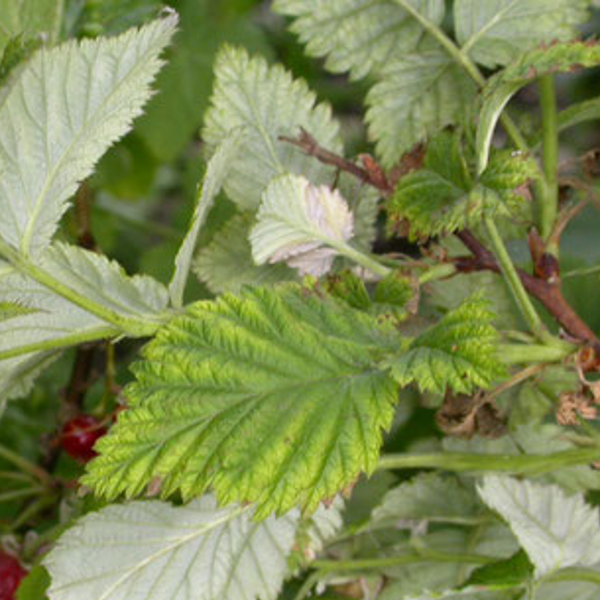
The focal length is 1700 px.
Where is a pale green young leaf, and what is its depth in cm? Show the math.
Position in the image: (254, 402)
Endpoints: (89, 465), (396, 351)
Apparent size = √((396 - 89)² + (465 - 351)²) = 327 px
True size ≈ 5.8 cm
Depth = focal length × true size / apparent size = 1700 × 5.8 / 327 = 30.2 cm
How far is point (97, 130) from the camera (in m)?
0.30
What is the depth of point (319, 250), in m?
0.33
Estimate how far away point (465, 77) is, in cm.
35.6
